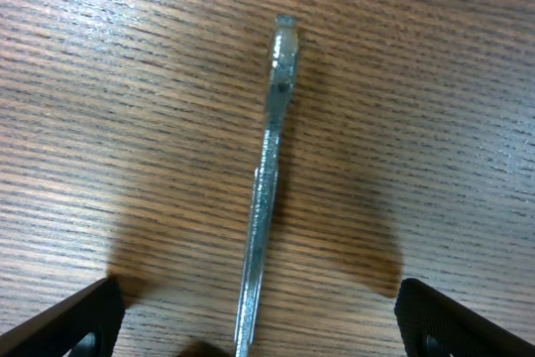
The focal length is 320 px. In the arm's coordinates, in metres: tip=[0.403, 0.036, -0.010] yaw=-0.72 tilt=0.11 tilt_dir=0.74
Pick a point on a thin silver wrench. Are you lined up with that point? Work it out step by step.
Thin silver wrench: pixel (284, 46)
Going straight down, the gripper lands at: (258, 288)
Error right in the picture ≈ 0.006 m
Error up in the picture ≈ 0.068 m
Picture right, in the arm's axes = (cos(yaw), sin(yaw)) = (cos(-0.72), sin(-0.72)) = (0.752, -0.659)
Picture up, in the arm's axes = (-sin(yaw), cos(yaw)) = (0.659, 0.752)
Move = error right · picture right + error up · picture up = 0.006 · (0.752, -0.659) + 0.068 · (0.659, 0.752) = (0.049, 0.047) m
Goal = tip + move = (0.403, 0.036) + (0.049, 0.047) = (0.452, 0.083) m
Distance to move = √(0.049² + 0.047²) = 0.068 m
Lined up (within 0.02 m)? 0.068 ≥ 0.02, so no
